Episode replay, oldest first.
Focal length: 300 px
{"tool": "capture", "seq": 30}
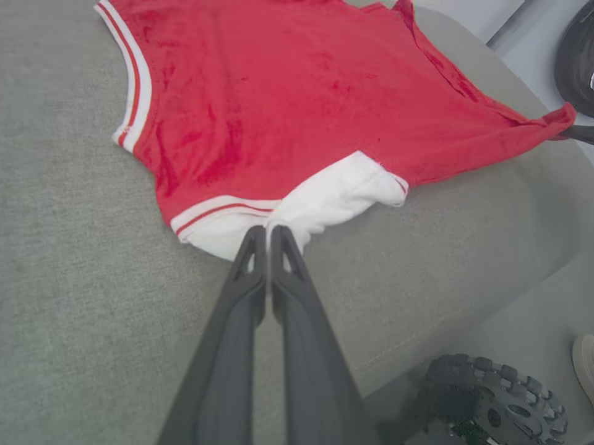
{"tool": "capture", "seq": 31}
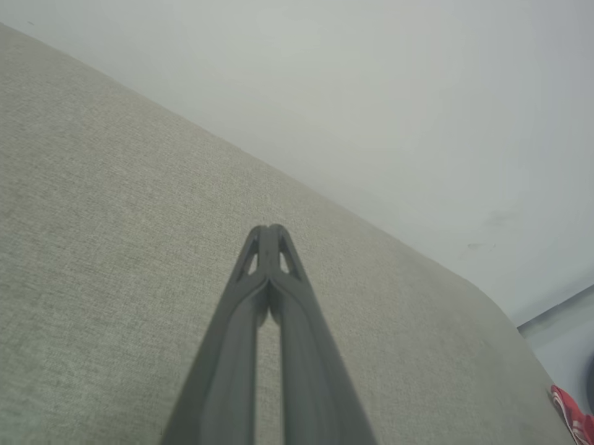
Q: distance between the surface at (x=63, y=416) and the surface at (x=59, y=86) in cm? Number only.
30.3
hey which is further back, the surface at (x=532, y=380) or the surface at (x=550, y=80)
surface at (x=550, y=80)
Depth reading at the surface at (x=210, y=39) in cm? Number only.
51.2
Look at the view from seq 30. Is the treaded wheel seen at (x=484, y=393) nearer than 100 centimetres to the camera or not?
Yes.
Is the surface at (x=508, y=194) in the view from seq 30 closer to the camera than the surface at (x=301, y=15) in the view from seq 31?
Yes.
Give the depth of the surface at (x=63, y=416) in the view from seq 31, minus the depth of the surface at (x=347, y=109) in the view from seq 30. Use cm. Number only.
-16.2
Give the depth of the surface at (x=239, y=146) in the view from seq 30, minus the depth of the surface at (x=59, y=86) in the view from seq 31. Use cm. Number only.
-5.8
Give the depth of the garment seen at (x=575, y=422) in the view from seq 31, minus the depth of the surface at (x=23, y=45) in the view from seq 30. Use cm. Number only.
23.5
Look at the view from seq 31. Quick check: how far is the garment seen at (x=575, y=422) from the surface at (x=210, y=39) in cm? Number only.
82.6
